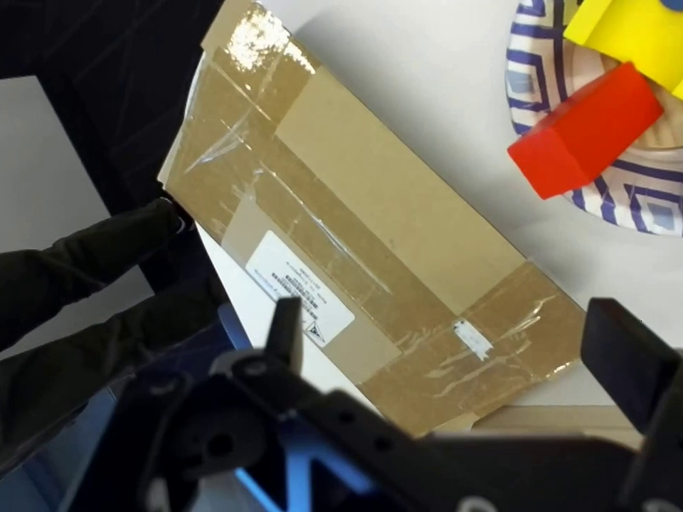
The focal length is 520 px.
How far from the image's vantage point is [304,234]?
0.308 metres

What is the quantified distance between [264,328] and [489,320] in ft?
0.760

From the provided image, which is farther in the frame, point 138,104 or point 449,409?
point 138,104

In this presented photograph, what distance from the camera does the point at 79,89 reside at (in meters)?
1.592

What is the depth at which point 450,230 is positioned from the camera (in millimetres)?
258

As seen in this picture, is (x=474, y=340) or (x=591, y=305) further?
(x=474, y=340)

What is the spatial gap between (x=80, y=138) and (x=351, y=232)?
1.582 meters

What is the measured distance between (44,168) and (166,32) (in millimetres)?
543

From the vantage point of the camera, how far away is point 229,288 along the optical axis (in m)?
0.449

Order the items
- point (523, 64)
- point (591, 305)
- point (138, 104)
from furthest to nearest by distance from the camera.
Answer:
point (138, 104)
point (523, 64)
point (591, 305)

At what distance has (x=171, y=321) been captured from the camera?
4.107 feet

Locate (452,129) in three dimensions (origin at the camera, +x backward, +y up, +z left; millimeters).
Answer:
(-300, 73, -64)

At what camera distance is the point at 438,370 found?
0.302m

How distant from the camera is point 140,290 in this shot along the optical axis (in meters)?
1.624

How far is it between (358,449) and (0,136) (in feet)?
5.533

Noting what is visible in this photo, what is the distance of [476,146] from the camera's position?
29.7cm

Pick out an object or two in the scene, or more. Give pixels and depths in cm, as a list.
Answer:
- cardboard box [378, 220]: 27.2 cm

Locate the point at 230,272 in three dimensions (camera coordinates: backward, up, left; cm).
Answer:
(-43.8, -1.4, 9.3)
